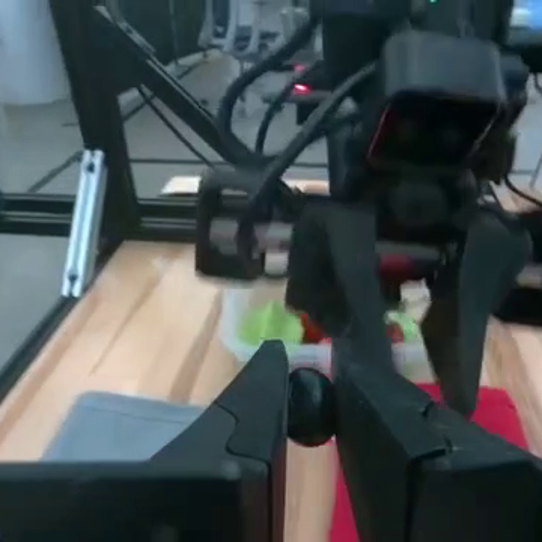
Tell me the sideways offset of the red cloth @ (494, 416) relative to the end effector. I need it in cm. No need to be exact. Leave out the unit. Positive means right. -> +14
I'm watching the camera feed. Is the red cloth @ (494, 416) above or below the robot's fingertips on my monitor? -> below
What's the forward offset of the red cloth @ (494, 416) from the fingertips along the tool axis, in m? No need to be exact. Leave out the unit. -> 0.17
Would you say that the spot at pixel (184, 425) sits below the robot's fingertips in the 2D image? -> yes
